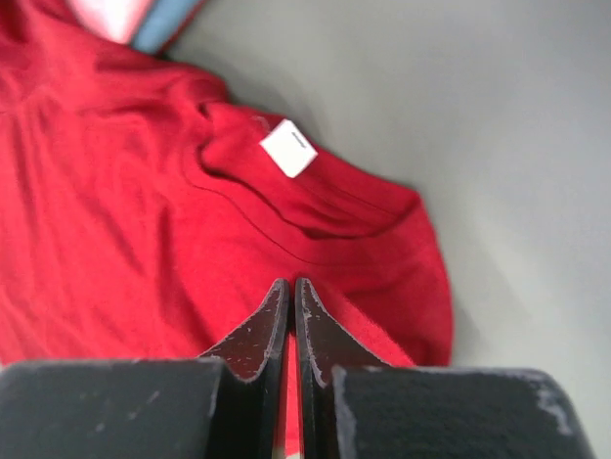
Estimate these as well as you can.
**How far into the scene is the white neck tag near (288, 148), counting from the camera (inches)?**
8.5

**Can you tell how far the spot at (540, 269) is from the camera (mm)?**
203

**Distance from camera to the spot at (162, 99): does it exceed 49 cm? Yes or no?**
No

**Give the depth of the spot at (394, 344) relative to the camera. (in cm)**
23.2

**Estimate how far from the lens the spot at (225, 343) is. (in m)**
0.085

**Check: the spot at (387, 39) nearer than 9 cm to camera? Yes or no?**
No

